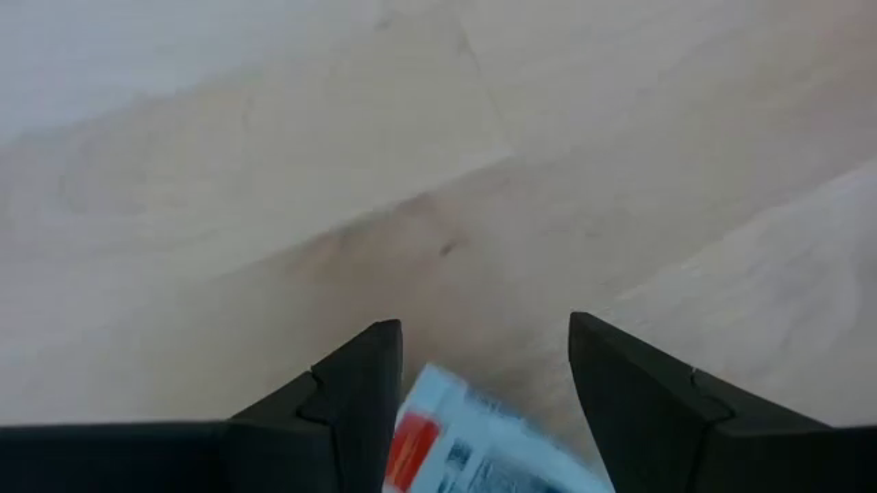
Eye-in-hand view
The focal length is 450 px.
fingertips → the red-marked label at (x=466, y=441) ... 1.1 in.
